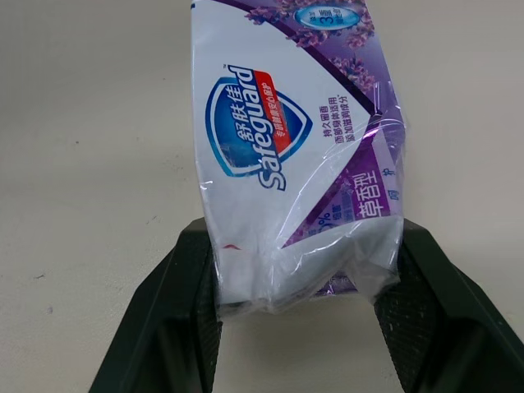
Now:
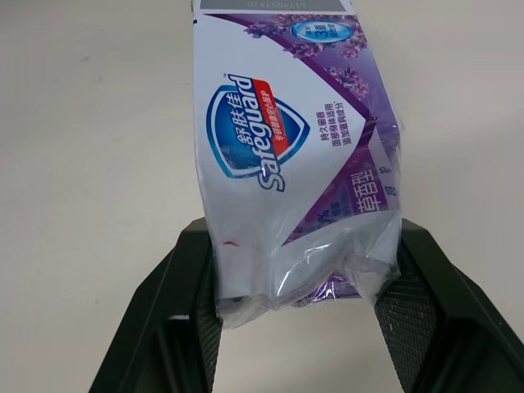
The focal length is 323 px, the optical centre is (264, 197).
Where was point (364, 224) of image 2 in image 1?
moved
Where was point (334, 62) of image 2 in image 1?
moved
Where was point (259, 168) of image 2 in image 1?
moved
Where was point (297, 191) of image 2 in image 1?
moved
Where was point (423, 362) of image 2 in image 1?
on the gripper
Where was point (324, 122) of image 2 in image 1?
moved
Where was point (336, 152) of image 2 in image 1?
moved
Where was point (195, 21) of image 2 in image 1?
moved
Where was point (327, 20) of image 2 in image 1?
moved
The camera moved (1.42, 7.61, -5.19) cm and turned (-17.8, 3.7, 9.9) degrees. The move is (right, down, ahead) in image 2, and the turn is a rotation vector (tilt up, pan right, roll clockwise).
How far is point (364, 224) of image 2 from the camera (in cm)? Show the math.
Same point in image 1: it moved, so can't triangulate
Estimated depth ≈ 7.3 cm
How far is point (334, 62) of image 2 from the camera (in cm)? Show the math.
Same point in image 1: it moved, so can't triangulate
Estimated depth ≈ 9.9 cm
